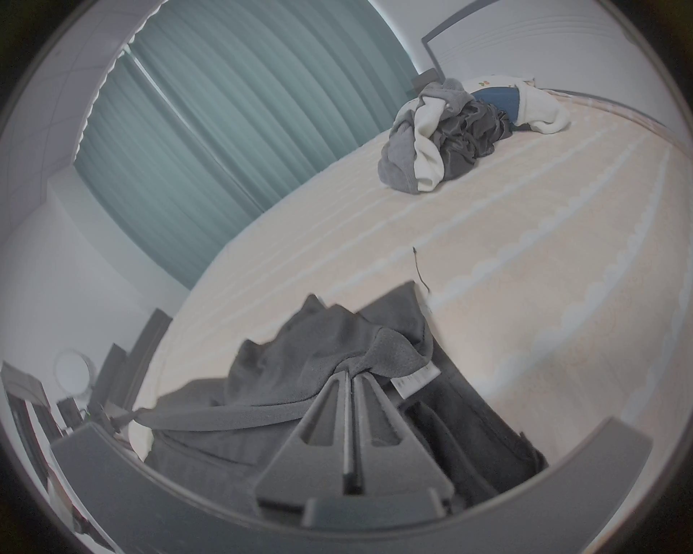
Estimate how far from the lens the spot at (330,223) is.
37.5 cm
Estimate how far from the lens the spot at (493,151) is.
23.9 cm
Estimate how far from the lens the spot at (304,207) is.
58.8 cm
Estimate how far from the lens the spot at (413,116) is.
26.9 cm
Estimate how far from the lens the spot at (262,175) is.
137.4 cm
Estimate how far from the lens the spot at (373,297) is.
18.7 cm
